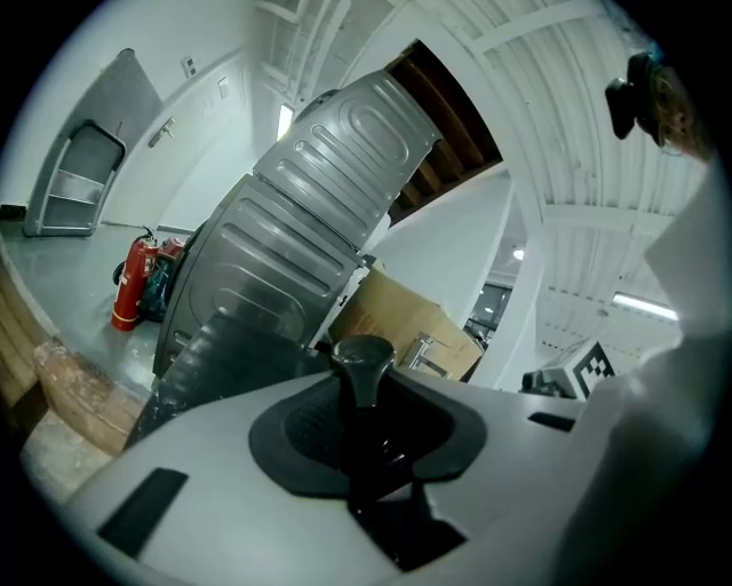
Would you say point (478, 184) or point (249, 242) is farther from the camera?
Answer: Point (478, 184) is more distant.
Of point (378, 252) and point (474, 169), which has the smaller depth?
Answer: Point (474, 169) is in front.
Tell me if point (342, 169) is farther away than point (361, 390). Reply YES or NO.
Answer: YES
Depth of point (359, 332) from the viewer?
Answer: About 73.0 cm from the camera.
